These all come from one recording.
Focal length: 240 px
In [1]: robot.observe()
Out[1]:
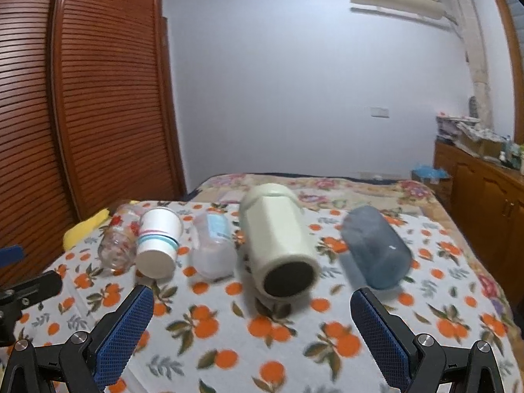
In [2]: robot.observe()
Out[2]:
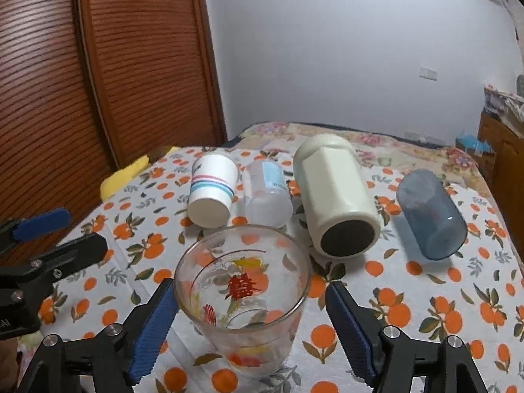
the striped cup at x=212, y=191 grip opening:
5.4 centimetres.
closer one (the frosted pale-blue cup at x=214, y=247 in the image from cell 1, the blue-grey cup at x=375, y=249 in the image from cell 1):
The blue-grey cup.
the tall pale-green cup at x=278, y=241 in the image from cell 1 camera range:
23.2 centimetres.
